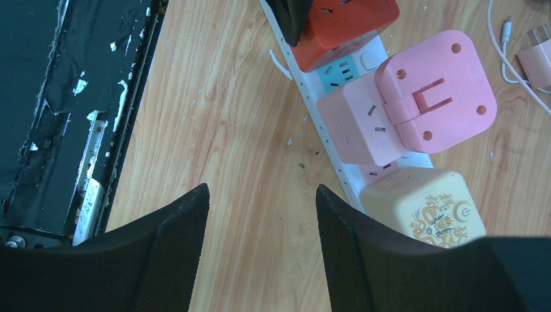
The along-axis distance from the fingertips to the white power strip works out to 14cm.
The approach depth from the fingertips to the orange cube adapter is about 10cm.
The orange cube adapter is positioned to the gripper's right.
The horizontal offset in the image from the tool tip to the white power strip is 9cm to the right.
